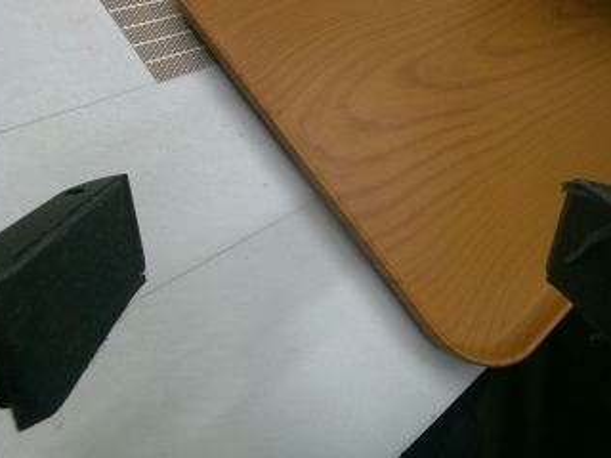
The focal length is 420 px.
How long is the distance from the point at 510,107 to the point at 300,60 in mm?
135

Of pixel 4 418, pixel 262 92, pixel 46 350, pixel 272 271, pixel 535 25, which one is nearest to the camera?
pixel 46 350

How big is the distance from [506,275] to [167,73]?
7.83 inches

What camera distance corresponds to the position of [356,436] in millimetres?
160

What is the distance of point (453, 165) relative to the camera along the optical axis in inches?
8.85

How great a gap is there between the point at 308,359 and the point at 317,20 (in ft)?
0.637

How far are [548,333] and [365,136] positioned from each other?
0.129 metres

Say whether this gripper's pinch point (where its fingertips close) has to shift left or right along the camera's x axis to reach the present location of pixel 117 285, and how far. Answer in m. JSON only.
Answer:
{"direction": "left", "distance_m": 0.045}

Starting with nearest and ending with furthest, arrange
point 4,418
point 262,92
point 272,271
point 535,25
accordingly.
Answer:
point 4,418
point 272,271
point 262,92
point 535,25

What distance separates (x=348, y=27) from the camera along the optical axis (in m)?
0.250

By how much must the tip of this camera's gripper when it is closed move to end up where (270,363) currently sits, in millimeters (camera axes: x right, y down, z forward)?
(-22, 58, 57)

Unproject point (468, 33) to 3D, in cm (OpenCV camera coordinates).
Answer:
(11.0, -13.2, 27.4)

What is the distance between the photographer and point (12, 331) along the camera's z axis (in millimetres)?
57

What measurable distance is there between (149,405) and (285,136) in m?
0.127

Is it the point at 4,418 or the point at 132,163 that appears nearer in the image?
the point at 4,418

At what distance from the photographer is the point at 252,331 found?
6.61 inches

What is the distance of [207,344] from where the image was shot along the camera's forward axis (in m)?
0.162

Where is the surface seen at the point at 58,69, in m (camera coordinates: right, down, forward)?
(-0.116, -0.075, 0.196)

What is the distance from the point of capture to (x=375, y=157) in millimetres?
214

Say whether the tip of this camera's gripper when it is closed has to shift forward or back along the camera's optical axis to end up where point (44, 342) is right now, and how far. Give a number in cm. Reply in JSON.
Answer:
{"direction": "back", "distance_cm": 4.5}

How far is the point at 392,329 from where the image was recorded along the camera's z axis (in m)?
0.183

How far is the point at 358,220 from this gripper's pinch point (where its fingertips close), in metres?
0.090

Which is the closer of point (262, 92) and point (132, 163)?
point (132, 163)

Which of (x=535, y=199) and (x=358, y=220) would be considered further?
(x=535, y=199)

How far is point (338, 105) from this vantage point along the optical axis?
0.223m

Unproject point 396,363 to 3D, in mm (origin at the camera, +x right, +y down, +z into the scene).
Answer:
(39, 58, 177)

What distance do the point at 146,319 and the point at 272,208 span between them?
72mm
